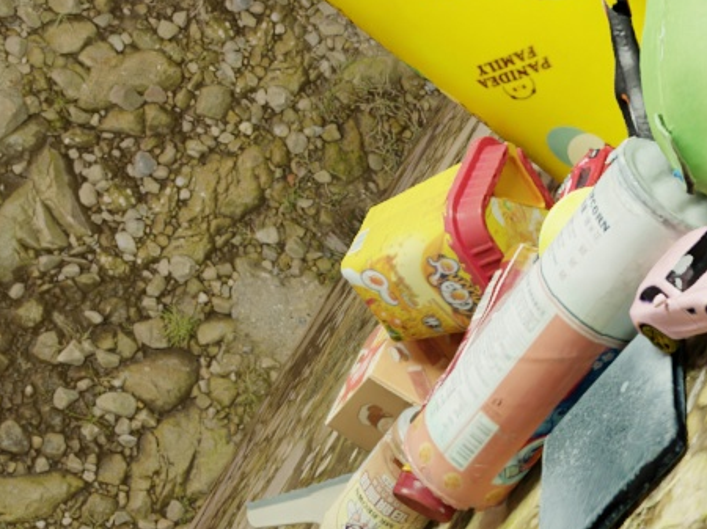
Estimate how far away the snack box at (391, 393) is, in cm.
107.9
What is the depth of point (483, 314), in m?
0.85
